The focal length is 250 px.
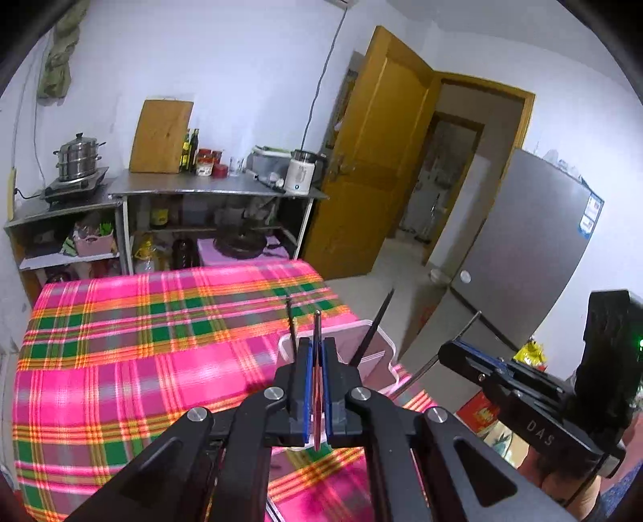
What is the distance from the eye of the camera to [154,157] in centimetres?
104.6

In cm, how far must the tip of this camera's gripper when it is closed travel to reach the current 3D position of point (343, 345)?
22.8

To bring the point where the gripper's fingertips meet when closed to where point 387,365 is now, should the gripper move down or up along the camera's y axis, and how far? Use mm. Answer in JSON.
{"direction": "down", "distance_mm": 83}

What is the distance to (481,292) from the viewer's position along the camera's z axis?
3.161ft

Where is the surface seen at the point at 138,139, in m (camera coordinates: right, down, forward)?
(-1.023, -0.804, 0.944)

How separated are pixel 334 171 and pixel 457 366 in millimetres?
1482

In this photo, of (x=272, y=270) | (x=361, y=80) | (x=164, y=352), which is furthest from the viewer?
(x=361, y=80)

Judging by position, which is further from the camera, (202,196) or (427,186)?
(427,186)

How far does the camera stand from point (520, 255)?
783 millimetres

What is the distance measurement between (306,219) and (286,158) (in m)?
0.387

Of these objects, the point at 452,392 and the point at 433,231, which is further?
the point at 433,231

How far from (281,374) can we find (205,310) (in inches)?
16.45

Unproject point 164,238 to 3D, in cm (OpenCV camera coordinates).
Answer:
(-98.9, -27.6, 135.0)

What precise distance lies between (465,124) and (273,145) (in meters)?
2.501

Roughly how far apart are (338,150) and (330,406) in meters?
1.530

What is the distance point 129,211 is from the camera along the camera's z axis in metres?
1.022

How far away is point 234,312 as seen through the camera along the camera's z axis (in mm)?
477

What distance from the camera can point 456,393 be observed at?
1.099m

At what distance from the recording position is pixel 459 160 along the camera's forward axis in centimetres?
280.7

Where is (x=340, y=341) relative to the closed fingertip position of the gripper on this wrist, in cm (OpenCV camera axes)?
(3.0, 4.9, 20.6)

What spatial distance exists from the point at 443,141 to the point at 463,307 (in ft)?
9.939

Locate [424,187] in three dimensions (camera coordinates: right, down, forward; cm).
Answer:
(165.2, -145.8, 340.9)

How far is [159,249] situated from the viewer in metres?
1.327

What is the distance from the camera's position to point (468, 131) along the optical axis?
2379mm

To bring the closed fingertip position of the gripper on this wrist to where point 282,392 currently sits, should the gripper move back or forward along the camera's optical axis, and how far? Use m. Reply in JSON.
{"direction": "back", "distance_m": 0.052}

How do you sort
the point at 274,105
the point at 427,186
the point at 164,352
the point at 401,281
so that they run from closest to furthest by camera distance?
1. the point at 164,352
2. the point at 274,105
3. the point at 401,281
4. the point at 427,186
